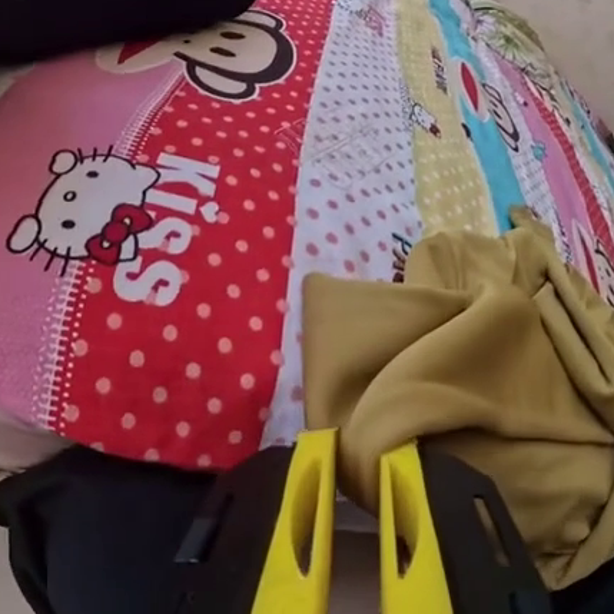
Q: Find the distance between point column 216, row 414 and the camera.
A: Maybe 19.8 centimetres.
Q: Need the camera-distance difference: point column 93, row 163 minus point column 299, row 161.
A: Looks like -7.6 centimetres.
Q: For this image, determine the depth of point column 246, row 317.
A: 21.8 centimetres, roughly.
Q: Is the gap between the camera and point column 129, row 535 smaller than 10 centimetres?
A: No.
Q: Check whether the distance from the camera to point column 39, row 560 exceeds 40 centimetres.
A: No.
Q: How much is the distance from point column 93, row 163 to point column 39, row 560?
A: 23.2 centimetres
